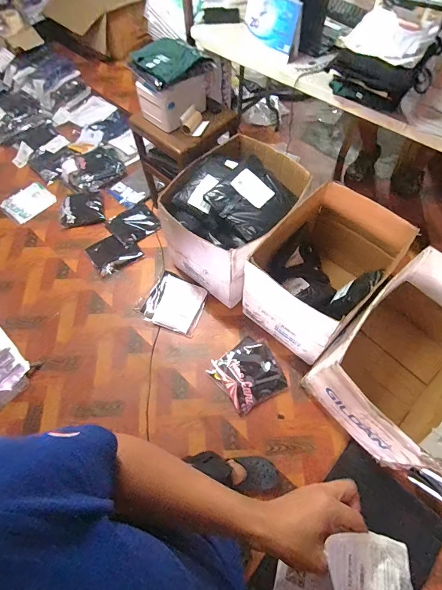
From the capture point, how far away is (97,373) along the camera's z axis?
1.441 meters

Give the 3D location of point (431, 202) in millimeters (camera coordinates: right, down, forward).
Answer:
(1225, -532, 1832)

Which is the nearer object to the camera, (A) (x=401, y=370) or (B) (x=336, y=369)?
(B) (x=336, y=369)

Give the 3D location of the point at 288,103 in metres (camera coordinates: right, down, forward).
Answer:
(0.427, -1.205, 2.046)

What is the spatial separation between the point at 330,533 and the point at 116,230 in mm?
1740

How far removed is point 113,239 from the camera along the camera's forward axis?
1.757 m

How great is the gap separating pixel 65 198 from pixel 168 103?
0.947 meters

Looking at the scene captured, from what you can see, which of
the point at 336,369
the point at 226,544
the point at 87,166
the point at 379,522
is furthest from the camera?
the point at 87,166

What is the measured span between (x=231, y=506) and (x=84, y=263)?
62.08 inches

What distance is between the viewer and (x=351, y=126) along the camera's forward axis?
196.3 cm

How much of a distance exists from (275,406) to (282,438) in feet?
0.438

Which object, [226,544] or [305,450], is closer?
[226,544]

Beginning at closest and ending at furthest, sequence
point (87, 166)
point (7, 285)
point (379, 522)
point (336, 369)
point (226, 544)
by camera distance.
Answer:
point (226, 544), point (336, 369), point (379, 522), point (7, 285), point (87, 166)

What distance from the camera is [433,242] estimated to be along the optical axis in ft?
5.981

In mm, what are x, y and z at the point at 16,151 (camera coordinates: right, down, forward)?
(-1332, -927, 2142)

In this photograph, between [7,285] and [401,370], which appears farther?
[7,285]

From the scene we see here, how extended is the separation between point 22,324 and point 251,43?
1.596 metres

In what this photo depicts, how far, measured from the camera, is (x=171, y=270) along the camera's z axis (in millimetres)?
1593

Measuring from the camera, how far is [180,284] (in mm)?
1582

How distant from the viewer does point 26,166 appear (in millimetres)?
2137

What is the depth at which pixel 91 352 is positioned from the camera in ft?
4.906

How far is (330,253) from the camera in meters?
1.501

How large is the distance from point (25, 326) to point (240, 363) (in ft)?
3.460
